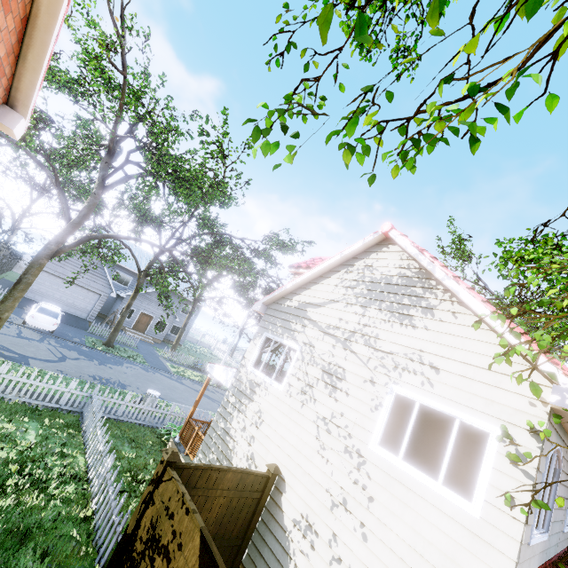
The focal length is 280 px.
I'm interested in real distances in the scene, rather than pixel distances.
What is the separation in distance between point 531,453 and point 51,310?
24.2 meters

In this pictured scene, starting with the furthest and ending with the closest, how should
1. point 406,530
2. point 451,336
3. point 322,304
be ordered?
point 322,304 > point 451,336 > point 406,530

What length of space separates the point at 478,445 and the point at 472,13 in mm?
8644

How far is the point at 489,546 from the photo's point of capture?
13.7 feet

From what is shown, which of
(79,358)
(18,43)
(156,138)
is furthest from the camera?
(79,358)

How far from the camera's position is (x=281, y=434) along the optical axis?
7582 millimetres

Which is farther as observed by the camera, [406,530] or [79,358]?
[79,358]

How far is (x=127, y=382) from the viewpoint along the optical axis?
1655cm

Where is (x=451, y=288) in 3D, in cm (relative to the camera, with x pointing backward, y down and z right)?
(-605, 10, 357)

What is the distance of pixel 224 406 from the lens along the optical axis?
31.9ft

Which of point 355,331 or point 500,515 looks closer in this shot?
point 500,515

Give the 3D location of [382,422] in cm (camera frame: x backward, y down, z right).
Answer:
(-601, 292, 207)

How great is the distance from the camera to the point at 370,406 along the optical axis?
6.33m

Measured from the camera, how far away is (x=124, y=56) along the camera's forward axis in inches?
434

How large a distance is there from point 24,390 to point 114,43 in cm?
1153

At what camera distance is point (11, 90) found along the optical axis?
4730 mm

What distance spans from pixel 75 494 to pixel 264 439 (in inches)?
178

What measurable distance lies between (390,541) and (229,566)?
3887 millimetres

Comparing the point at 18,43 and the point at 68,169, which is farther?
the point at 68,169

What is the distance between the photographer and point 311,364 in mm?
8023

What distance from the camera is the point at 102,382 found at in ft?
49.2

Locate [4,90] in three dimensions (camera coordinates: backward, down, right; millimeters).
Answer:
(-4617, -3138, -4538)

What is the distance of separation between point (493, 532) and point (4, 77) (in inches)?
397
